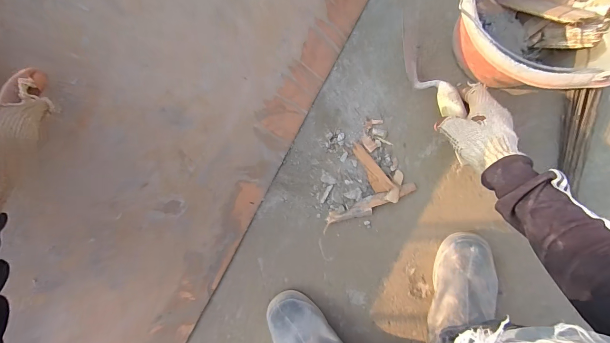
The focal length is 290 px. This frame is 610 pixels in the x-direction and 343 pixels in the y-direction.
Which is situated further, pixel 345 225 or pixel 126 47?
pixel 345 225

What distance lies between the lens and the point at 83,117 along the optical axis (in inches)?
11.94

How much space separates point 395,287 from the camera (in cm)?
52.5

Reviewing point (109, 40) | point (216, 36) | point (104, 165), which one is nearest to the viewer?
point (109, 40)

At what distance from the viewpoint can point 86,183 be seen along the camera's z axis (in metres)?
0.325

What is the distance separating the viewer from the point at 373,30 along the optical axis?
1.692 ft

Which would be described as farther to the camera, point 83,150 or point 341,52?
point 341,52

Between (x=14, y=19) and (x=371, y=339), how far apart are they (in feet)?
2.135

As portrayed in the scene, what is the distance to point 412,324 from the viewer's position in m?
0.528

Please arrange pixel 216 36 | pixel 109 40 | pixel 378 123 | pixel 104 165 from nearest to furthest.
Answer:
pixel 109 40 < pixel 104 165 < pixel 216 36 < pixel 378 123

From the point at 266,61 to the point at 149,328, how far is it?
459 mm

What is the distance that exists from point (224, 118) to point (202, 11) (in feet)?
0.443

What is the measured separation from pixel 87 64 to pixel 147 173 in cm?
13.7

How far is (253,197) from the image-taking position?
512mm

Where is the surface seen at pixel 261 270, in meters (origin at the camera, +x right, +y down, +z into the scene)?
(-0.081, 0.183, 0.538)

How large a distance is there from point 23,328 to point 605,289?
63.5 centimetres

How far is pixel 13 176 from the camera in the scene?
0.214 m

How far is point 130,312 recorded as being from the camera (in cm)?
42.9

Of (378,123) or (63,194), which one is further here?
(378,123)

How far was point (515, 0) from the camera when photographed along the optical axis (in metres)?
0.442

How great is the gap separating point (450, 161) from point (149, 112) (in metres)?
0.475

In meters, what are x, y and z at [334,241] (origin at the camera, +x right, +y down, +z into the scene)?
(0.054, 0.127, 0.527)

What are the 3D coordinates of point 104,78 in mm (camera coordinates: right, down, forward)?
(-209, -98, 303)
